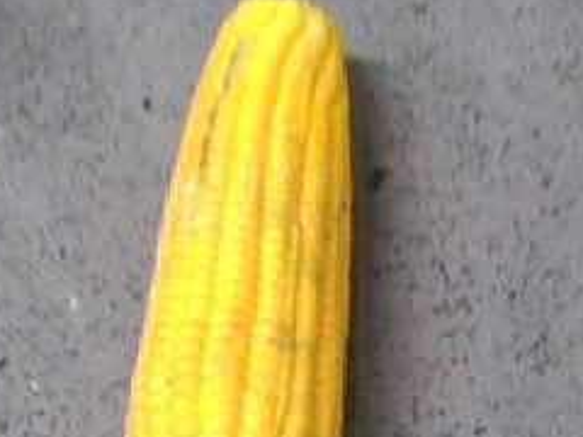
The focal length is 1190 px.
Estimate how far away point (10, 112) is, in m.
0.386
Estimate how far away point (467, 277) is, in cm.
33.1
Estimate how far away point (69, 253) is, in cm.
34.8
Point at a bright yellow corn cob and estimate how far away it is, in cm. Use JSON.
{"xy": [241, 362], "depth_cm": 26.5}
